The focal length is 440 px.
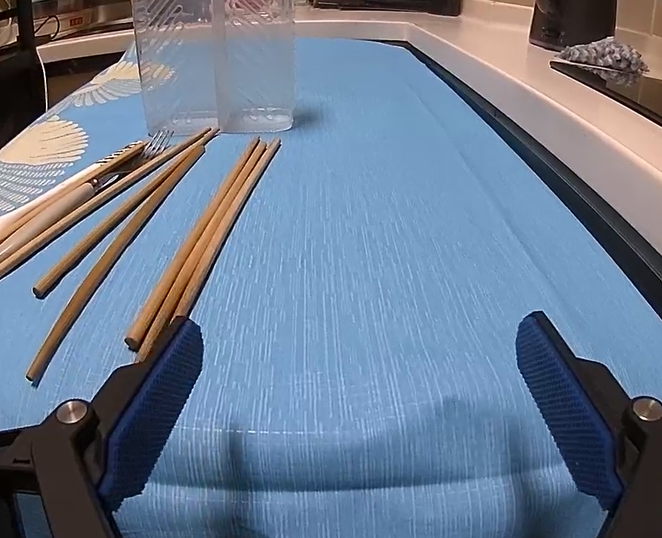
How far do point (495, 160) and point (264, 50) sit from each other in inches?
8.64

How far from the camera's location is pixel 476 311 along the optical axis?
197 mm

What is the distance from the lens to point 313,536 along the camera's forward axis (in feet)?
0.424

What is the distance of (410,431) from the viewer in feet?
0.486

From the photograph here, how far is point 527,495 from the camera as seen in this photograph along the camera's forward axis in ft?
0.432

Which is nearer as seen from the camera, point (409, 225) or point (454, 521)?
point (454, 521)

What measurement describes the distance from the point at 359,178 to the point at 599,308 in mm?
183

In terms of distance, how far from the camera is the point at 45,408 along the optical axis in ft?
0.473

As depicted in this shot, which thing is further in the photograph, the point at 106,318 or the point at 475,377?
the point at 106,318

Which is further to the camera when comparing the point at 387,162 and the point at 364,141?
the point at 364,141

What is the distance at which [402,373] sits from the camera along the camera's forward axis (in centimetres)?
16.9

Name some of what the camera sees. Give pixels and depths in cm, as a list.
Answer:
- chopsticks (194, 244): 23.5 cm

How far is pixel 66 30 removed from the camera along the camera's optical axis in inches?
40.08

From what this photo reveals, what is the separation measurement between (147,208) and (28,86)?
2.644 ft

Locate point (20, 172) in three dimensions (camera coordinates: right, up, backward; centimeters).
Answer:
(-28.1, 7.5, -31.8)

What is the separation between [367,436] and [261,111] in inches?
12.41

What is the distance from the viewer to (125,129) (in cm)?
39.9

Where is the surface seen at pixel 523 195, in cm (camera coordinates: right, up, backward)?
(13.6, 5.0, -28.8)
